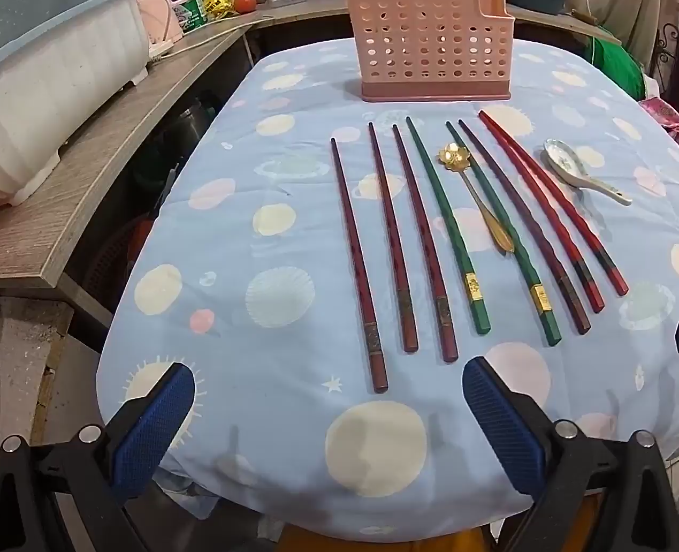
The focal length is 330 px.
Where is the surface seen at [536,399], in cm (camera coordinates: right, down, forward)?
(10.9, 6.9, 14.9)

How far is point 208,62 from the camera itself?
40.9 centimetres

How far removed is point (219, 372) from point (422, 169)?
0.22 meters

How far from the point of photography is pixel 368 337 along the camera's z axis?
0.19m

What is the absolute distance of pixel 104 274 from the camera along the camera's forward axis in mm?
534

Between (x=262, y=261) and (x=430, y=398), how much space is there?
0.480 ft

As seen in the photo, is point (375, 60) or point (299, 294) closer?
point (299, 294)

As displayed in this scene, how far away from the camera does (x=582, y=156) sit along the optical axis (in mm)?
250

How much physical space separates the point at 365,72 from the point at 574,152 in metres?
0.24

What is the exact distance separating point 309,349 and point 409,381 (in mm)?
61

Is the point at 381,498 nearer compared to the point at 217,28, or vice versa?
the point at 381,498

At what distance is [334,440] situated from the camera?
0.518ft

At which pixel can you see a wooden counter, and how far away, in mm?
(74, 175), 248 mm

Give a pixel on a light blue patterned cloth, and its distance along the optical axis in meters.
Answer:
(271,250), 0.236 meters

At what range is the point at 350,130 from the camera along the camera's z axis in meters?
0.31

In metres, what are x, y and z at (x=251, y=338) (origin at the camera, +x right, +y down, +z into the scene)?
(-0.054, 0.039, 0.198)

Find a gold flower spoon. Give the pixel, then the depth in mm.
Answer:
[475, 197], 238 mm

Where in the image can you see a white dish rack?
[30,95]

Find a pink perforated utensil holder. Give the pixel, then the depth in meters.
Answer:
(434, 49), 0.280 meters

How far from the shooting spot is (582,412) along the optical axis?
138 millimetres

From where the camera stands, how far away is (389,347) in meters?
0.18

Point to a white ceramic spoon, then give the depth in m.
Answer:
(581, 169), 0.230 m

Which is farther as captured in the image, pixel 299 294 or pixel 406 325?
pixel 299 294
